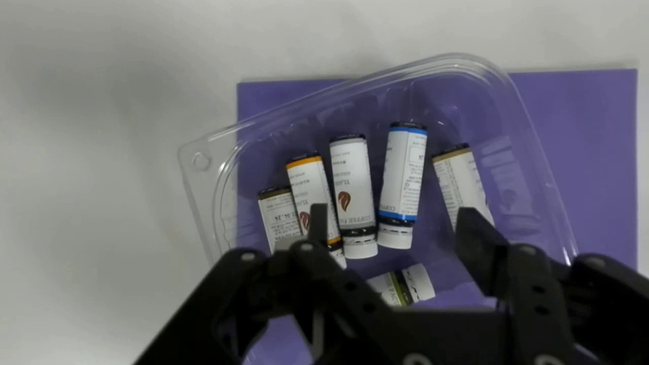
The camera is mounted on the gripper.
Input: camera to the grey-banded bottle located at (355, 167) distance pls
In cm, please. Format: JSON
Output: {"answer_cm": 22.9}
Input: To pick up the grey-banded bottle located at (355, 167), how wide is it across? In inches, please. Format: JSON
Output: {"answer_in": 0.9}
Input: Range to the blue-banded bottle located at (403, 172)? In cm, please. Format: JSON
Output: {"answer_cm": 22.6}
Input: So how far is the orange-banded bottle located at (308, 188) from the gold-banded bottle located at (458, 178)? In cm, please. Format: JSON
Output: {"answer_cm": 9.1}
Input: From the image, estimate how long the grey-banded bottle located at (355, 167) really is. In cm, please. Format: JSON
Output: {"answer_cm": 7.8}
